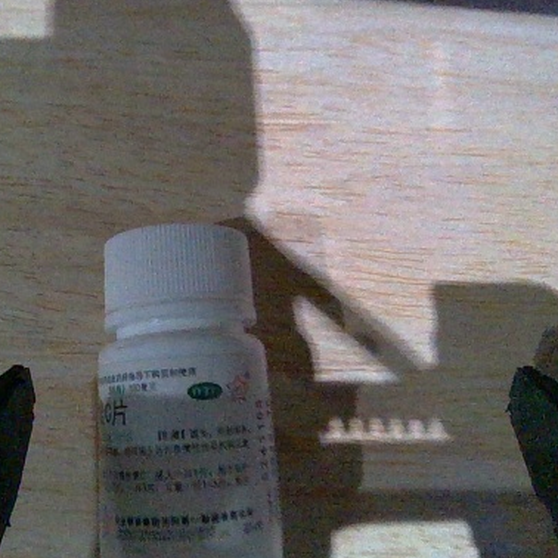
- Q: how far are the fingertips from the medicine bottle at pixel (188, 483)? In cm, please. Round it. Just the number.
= 2
